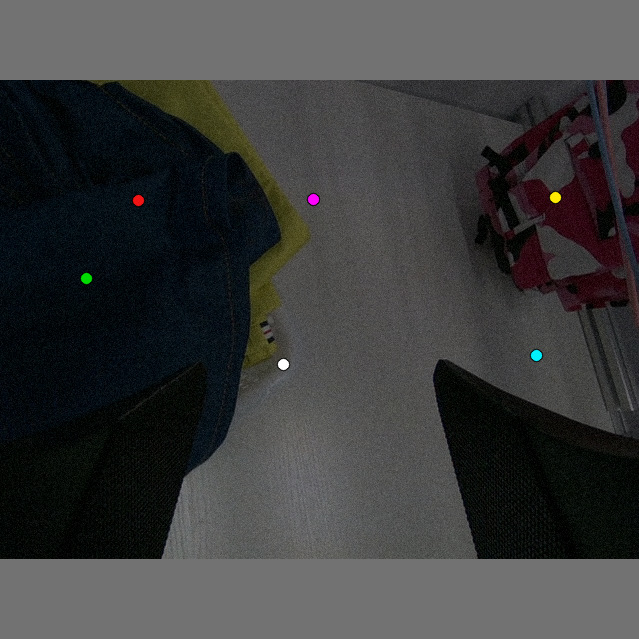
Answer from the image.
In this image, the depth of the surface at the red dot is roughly 26.8 cm.
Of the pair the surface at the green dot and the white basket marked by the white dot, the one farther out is the white basket marked by the white dot.
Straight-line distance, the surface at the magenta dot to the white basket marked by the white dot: 26.9 cm.
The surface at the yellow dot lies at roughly 48.3 cm from the camera.
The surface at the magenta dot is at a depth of 51.7 cm.
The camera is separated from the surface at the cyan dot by 62.9 cm.
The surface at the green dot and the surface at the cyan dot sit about 63.2 cm from each other.
